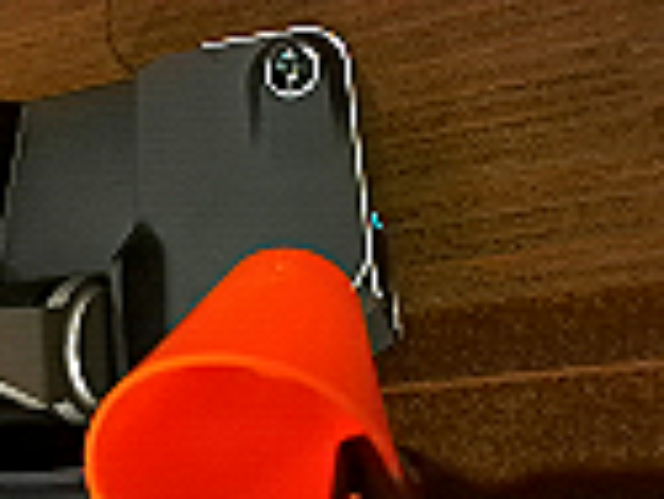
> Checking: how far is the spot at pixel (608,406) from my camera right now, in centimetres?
68.0 centimetres
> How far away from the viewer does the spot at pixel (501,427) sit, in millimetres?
694 millimetres
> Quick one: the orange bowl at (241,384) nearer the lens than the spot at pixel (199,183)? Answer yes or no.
yes
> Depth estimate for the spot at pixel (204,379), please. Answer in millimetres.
150 millimetres
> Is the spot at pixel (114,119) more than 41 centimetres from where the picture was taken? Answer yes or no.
yes
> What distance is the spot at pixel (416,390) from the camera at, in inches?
27.2 inches
